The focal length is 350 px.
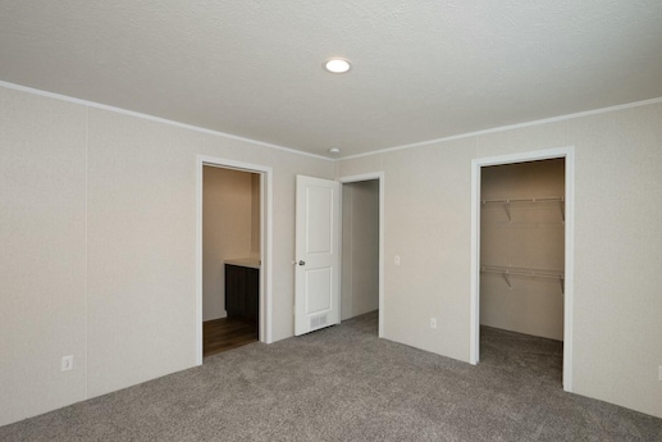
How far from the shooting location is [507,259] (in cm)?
453

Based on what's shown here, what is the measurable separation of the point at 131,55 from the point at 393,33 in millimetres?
1496

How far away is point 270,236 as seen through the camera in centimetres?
424

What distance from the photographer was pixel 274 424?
8.08 ft

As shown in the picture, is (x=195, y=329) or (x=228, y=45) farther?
(x=195, y=329)

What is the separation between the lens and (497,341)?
13.5 feet

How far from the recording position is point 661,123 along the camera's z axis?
8.10ft

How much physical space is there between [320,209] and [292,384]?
224 cm

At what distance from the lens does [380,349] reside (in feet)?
12.9

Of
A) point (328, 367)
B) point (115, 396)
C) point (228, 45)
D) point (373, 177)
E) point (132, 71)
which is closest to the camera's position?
point (228, 45)

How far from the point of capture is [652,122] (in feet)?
8.22

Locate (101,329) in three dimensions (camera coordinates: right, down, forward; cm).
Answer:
(-187, 90, 299)

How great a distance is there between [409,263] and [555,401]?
1.91 m

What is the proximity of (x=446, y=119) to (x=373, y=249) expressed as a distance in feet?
9.50

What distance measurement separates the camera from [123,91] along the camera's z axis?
2.69 metres

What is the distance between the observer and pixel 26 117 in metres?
2.68

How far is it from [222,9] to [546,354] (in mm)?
4226

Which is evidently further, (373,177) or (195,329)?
(373,177)

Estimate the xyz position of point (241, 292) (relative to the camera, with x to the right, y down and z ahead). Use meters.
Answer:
(-1.26, 1.04, 5.10)

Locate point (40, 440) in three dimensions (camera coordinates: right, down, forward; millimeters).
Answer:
(-1869, 1421, 2362)

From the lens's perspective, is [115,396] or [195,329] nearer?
[115,396]

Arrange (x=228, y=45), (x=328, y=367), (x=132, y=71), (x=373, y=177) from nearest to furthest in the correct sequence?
1. (x=228, y=45)
2. (x=132, y=71)
3. (x=328, y=367)
4. (x=373, y=177)

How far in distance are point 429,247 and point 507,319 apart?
5.82 feet
